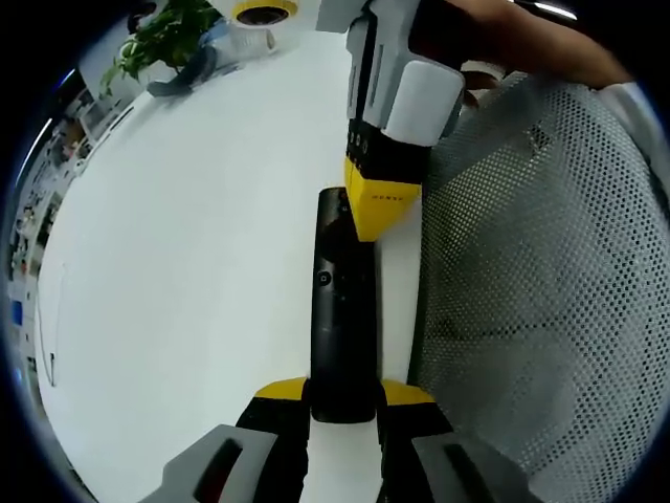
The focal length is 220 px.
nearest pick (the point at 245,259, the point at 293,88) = the point at 245,259
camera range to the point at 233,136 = 197 mm
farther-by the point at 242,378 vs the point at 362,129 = 44 mm
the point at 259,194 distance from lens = 168 mm
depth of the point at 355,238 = 138 mm
